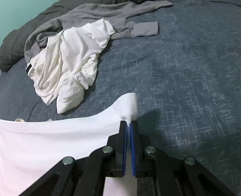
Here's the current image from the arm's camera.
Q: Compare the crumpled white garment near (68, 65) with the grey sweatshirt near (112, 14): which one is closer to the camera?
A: crumpled white garment
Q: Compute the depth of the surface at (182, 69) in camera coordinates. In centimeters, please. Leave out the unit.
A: 19.6
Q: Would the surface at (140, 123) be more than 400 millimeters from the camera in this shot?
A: no
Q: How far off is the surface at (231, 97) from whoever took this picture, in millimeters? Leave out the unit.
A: 133
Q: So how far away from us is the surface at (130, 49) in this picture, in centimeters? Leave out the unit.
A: 28.2
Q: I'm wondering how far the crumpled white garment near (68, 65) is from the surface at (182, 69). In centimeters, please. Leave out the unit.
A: 24.5
